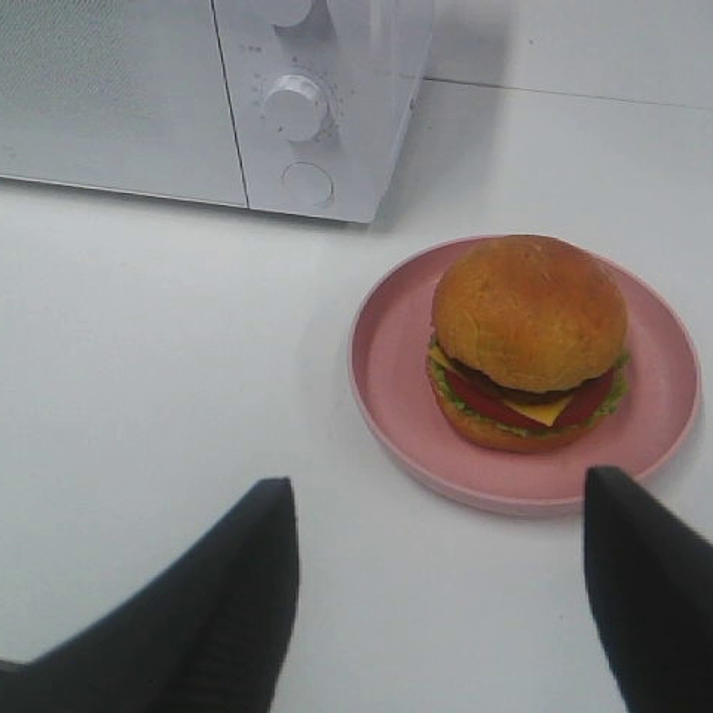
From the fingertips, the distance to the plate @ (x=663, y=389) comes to 35 centimetres.
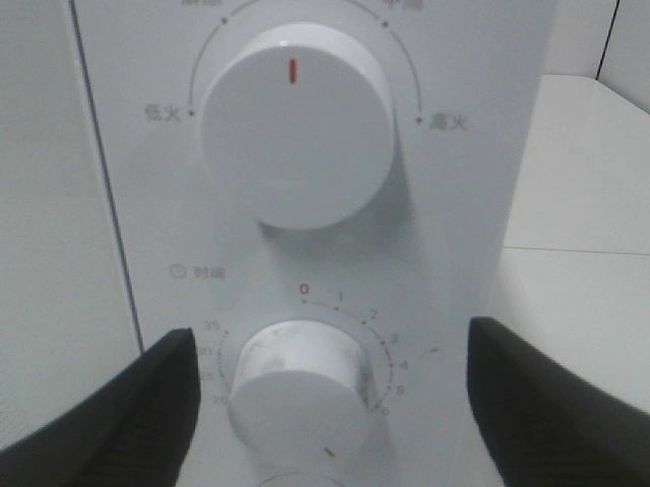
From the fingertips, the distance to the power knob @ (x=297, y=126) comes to 6 centimetres.
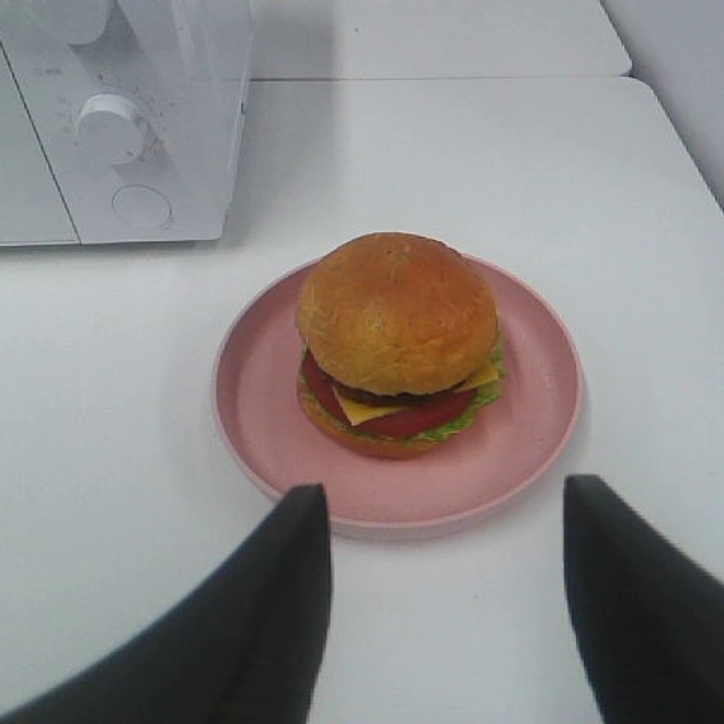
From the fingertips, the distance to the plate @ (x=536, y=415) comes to 33 centimetres.
